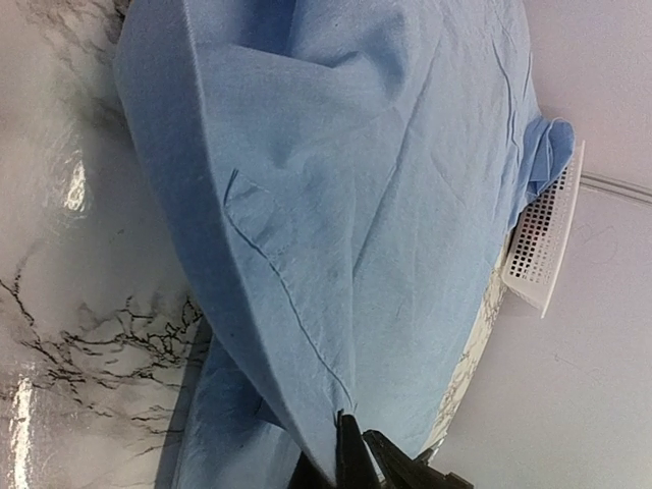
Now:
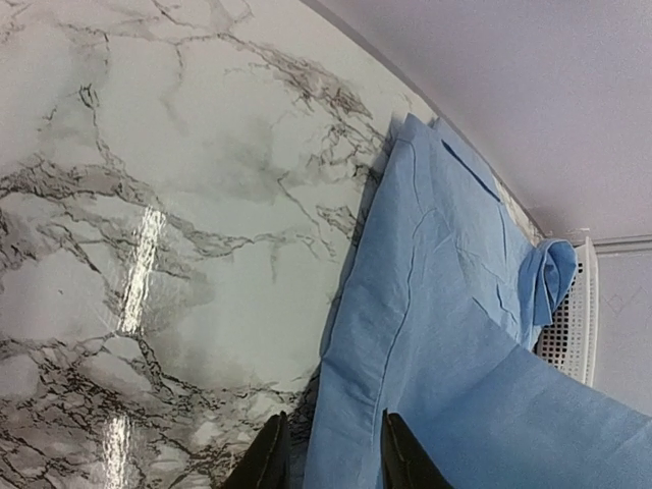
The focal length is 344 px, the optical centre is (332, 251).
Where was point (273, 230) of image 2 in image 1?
out of view
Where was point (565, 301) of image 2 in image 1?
[553, 188]
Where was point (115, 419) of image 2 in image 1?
out of view
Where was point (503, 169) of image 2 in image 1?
[531, 44]
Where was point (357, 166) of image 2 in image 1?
out of view
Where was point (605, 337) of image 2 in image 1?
[569, 259]
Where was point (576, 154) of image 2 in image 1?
[597, 51]
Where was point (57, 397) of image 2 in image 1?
out of view
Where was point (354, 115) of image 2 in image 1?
out of view
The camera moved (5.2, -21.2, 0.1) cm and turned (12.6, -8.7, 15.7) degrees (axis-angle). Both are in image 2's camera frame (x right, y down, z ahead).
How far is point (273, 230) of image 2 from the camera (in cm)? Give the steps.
Same point in image 1: out of view, so can't triangulate
Depth by eye ≈ 19.1 cm
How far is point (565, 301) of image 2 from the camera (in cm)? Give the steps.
Same point in image 1: (553, 188)
Lens distortion: too large to triangulate
Depth by eye ≈ 50.0 cm
